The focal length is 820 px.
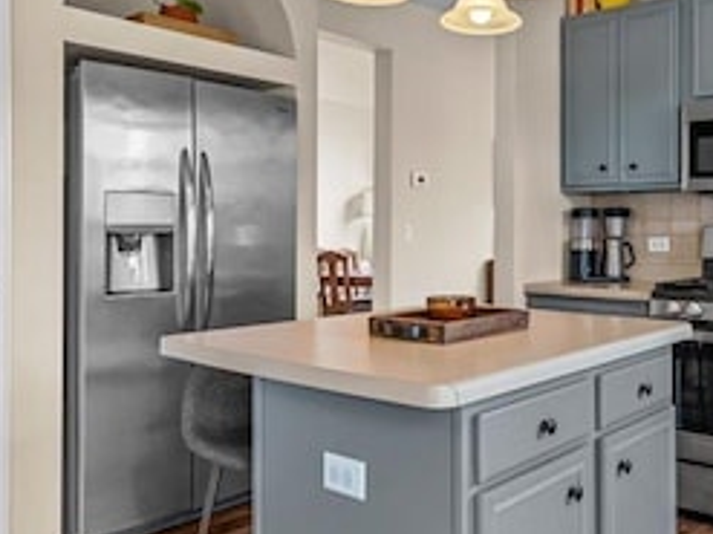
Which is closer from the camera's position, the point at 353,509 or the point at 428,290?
the point at 353,509

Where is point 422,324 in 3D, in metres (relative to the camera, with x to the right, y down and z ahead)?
(0.16, 0.13, 1.84)

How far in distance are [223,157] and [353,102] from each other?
20.1 feet

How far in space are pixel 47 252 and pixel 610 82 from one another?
255cm

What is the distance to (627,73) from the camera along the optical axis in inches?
147

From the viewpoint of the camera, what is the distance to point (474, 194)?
21.4 ft

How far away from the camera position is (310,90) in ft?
12.4

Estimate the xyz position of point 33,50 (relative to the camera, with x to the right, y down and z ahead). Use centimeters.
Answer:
(-106, -74, 296)

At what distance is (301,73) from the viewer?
3.72m

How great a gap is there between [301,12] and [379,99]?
1967 mm

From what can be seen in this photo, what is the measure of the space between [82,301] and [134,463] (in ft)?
2.06

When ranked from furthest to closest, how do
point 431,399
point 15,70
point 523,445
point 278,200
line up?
1. point 278,200
2. point 15,70
3. point 523,445
4. point 431,399

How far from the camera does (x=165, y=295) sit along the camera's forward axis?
3.25 m

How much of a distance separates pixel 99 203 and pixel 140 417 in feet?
2.62

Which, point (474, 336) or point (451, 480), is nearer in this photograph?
point (451, 480)

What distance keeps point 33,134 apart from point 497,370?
2094 millimetres

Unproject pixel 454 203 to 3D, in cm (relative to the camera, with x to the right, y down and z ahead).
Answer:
(80, -50, 635)

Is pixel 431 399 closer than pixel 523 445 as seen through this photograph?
Yes

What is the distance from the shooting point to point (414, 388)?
1.38 m

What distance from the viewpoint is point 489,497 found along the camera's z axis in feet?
4.98

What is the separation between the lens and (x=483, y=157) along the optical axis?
660cm

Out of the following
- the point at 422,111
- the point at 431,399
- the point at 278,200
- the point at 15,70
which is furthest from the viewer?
the point at 422,111

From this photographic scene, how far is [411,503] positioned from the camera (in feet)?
5.05
